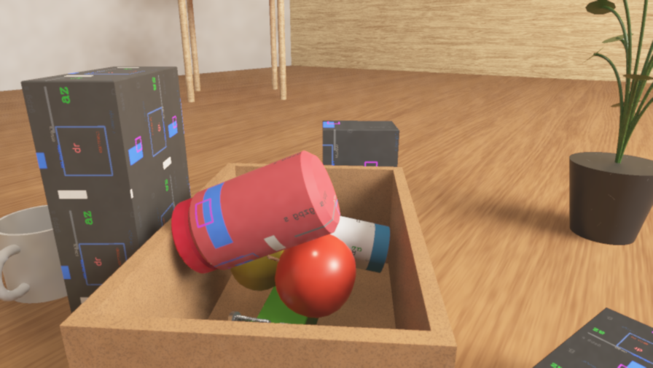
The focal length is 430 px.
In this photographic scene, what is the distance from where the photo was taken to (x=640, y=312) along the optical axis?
1.427 ft

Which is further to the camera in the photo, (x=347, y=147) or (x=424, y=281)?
(x=347, y=147)

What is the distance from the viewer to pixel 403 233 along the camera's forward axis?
36.2cm

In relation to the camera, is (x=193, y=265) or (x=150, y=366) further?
(x=193, y=265)

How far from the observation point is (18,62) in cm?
215.2

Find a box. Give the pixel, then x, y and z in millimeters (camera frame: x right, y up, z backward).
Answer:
(107,164), at (-159, 14, -316)

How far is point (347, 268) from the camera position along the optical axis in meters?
0.341

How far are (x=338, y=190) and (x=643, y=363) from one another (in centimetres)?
30.9

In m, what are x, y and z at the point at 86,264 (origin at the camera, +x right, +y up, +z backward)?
(-0.189, -0.063, -0.342)

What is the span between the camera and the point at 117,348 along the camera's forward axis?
22.5 centimetres

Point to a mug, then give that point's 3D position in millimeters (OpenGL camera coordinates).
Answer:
(30, 258), at (-294, -73, -431)

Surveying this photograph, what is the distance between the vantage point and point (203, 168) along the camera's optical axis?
0.899 meters

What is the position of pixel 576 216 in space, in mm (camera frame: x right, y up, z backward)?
(342, -44, -595)

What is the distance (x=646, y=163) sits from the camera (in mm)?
572

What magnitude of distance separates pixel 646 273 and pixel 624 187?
0.342 ft

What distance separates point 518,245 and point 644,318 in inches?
6.53

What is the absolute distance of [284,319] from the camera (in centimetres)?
35.9

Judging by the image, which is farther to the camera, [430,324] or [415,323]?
[415,323]

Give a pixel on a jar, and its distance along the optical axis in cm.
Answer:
(256, 214), 30.8 cm

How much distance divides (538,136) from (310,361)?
1.163 metres
